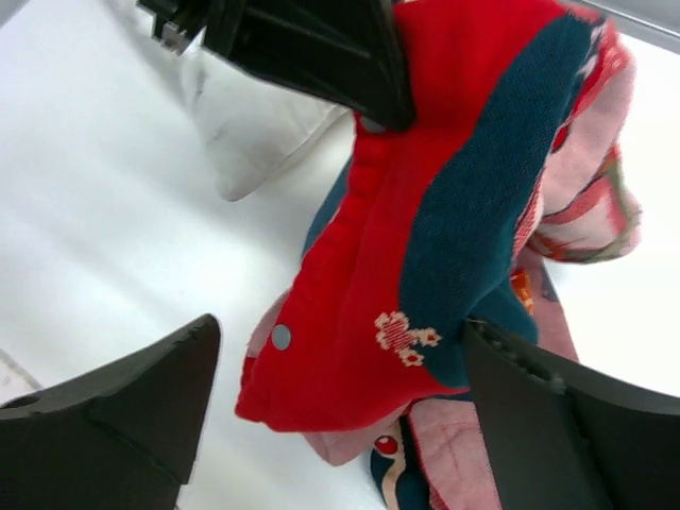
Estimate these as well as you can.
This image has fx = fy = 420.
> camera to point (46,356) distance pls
42.8 centimetres.
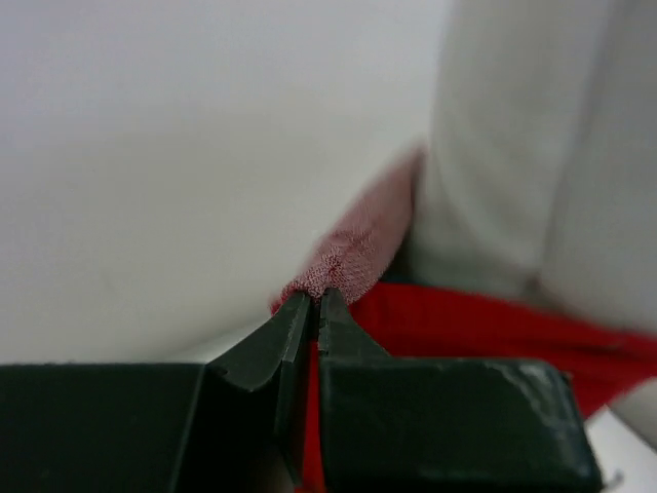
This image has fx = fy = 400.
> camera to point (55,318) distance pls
54.0 centimetres.
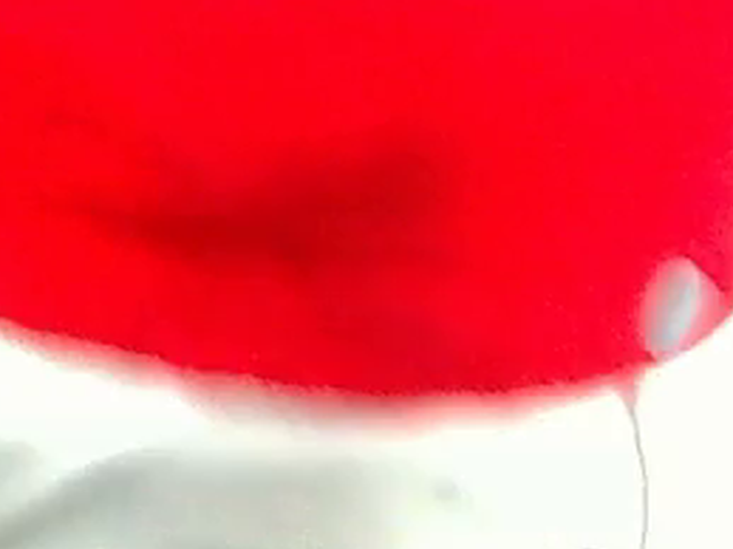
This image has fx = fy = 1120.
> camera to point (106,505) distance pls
14.6 centimetres.
